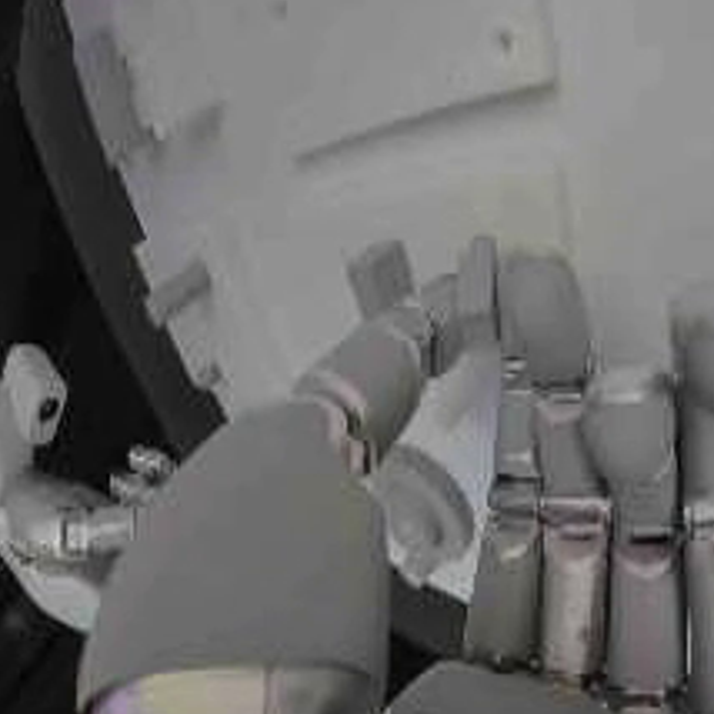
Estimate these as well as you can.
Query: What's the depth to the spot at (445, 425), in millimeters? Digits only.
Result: 163
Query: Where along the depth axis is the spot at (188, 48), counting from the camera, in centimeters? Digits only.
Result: 18.2
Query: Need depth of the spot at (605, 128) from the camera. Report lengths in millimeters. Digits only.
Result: 96
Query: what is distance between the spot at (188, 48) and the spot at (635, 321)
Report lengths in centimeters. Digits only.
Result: 19.8
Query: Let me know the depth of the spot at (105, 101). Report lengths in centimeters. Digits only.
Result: 22.3
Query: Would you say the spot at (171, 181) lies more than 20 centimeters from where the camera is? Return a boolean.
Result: true
